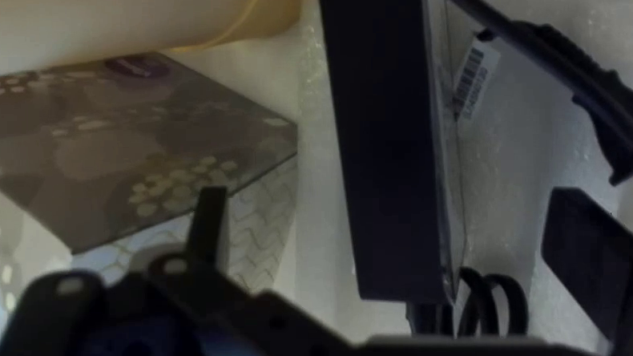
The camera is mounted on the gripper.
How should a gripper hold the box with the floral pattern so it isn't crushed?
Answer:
Gently, by its opposite sides
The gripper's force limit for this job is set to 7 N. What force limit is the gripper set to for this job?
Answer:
The gripper's force limit is set to 7 N.
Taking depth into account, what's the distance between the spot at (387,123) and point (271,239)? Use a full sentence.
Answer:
The real-world distance between the spot at (387,123) and point (271,239) is approximately 11 cm.
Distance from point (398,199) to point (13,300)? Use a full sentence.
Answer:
Point (398,199) lies at a distance from point (13,300) of about 12 cm.
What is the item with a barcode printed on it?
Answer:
A small white label
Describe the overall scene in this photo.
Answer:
A pale surface holds a long black rectangular object with dark cables near one end, next to a box with a patterned top. A pale rounded object is at the upper left, and dark gripper parts show along the bottom edge. More dark objects lie on the right side.
